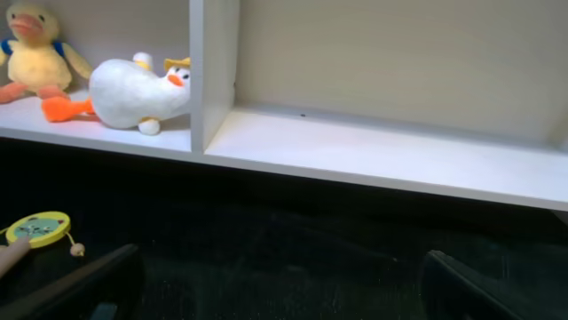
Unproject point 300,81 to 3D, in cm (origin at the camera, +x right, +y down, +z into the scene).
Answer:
(2.9, -13.0, 46.7)

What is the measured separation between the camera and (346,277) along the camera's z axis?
0.978 feet

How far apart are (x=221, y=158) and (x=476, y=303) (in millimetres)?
266

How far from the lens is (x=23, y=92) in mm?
369

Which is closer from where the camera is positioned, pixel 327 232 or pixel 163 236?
pixel 163 236

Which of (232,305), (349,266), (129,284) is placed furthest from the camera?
(349,266)

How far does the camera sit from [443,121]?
1.614 feet

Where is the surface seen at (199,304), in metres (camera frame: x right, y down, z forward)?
(-0.073, 0.124, 0.252)

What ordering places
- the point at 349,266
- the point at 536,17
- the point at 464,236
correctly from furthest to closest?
the point at 536,17
the point at 464,236
the point at 349,266

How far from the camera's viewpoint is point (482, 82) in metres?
0.46

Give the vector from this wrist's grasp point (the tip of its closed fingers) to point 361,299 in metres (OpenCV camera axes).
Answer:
(0.076, 0.096, 0.180)

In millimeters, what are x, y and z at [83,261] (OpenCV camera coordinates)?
(-189, 95, 275)

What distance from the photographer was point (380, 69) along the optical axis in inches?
17.93

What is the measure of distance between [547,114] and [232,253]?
553mm

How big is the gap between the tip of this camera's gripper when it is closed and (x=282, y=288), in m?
0.20

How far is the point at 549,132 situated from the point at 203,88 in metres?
0.58

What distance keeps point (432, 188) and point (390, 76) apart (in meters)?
0.22

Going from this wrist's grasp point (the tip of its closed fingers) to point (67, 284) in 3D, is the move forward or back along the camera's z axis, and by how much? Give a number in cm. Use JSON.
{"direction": "back", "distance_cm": 2.7}

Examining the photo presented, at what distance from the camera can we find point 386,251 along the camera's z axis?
1.111 ft

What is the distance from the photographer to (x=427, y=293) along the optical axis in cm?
9.4

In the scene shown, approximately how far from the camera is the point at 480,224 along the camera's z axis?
1.337ft

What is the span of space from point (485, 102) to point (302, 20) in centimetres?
32.9

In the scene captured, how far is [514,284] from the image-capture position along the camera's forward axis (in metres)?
0.32

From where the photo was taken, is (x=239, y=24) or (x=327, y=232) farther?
(x=239, y=24)

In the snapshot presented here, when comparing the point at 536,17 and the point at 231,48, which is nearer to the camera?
the point at 231,48

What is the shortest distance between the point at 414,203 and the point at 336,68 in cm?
23.7

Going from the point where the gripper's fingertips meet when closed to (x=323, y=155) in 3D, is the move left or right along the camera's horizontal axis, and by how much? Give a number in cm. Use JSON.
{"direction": "right", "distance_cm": 4.8}
